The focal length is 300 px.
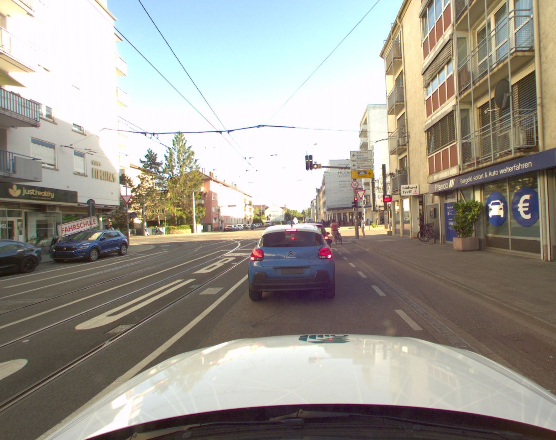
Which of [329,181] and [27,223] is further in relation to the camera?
[329,181]

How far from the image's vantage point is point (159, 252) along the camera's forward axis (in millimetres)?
19278

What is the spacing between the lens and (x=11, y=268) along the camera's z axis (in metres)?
13.0

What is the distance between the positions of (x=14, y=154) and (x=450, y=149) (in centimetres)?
1954

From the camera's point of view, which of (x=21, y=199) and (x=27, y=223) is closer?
(x=21, y=199)

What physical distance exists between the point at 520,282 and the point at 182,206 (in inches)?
2458

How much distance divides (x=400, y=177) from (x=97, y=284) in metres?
16.2

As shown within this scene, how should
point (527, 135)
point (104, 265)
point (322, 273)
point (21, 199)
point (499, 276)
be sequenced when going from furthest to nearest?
point (21, 199) > point (104, 265) > point (527, 135) > point (499, 276) > point (322, 273)

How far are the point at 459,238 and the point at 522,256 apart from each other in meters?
2.34

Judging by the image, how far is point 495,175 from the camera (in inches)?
344

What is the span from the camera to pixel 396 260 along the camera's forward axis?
1034 cm

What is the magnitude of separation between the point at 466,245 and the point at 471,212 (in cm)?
118

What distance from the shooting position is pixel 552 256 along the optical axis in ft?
23.4

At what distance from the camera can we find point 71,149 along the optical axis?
847 inches

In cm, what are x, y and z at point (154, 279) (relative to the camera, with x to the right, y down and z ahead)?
(-341, 167, 921)

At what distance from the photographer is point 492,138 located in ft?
28.3

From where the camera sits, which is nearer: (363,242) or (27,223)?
(363,242)

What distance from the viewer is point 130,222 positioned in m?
66.0

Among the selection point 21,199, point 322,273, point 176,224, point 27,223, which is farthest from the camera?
point 176,224

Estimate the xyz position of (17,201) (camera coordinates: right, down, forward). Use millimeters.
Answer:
(-13280, -930, 17829)

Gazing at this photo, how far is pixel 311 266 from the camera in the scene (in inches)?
223

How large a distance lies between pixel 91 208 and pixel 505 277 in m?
21.6

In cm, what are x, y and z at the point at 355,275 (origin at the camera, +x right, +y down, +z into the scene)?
(222, 153, 830)
